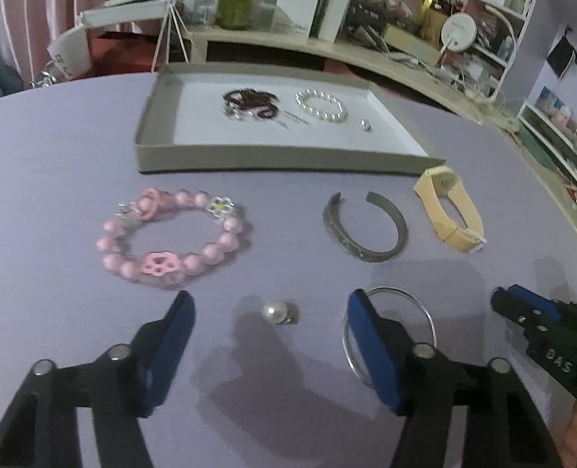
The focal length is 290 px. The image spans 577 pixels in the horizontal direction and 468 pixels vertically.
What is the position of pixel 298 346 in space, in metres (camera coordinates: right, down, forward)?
(0.006, 0.061, 0.147)

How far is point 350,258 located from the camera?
193 mm

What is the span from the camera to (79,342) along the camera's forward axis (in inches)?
4.53

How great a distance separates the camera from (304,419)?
12.2 centimetres

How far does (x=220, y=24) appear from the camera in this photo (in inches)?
22.10

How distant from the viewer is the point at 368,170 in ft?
0.862

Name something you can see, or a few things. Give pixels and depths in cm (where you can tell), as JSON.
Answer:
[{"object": "pearl earring", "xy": [276, 311], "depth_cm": 14.9}, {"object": "pink bead bracelet", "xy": [171, 238]}, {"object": "grey cuff", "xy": [366, 228], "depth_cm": 21.4}, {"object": "pearl bracelet", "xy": [320, 105]}, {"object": "grey tray", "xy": [273, 154], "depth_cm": 21.5}]

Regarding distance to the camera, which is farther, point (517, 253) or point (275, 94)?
point (275, 94)

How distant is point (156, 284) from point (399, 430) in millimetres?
163

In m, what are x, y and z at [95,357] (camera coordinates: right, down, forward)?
(-0.100, 0.066, 0.114)

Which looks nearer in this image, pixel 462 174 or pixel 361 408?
pixel 361 408

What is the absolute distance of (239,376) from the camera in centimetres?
13.0

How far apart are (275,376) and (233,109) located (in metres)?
0.258

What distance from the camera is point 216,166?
0.212 meters

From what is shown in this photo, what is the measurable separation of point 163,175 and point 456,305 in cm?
24.7

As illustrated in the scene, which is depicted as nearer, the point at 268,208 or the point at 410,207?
the point at 268,208

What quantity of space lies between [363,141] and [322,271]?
0.183 meters

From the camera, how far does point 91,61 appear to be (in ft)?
1.454
